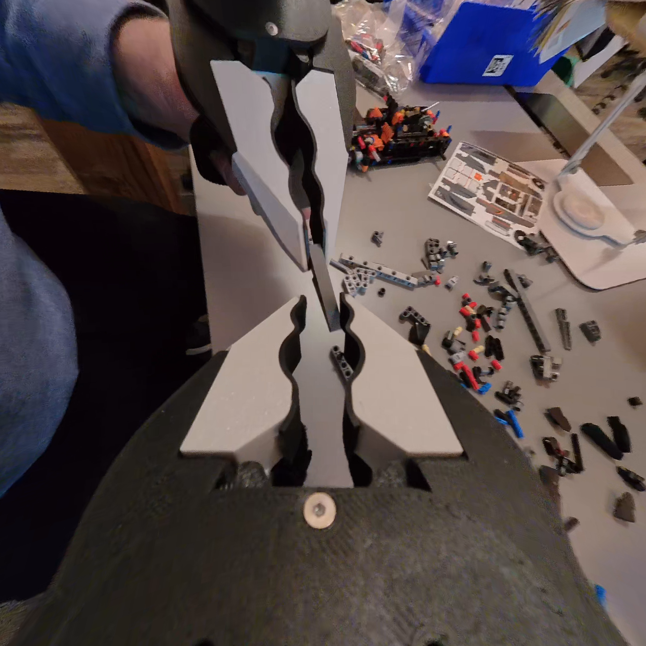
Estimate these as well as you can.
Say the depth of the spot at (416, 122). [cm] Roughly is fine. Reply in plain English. The distance from the camera to the spot at (416, 122) is 37 cm.
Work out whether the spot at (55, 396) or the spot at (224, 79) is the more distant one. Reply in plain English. In terms of distance to the camera, between the spot at (55, 396) and the spot at (224, 79) the larger belongs to the spot at (55, 396).
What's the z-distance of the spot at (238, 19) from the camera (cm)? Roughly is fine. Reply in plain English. Seen from the camera, the spot at (238, 19) lies at a depth of 12 cm.
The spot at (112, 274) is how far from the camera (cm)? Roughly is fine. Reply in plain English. From the viewpoint of this photo, the spot at (112, 274) is 34 cm away.
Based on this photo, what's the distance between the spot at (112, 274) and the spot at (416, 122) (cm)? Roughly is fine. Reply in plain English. The segment joining the spot at (112, 274) and the spot at (416, 122) has a length of 45 cm.
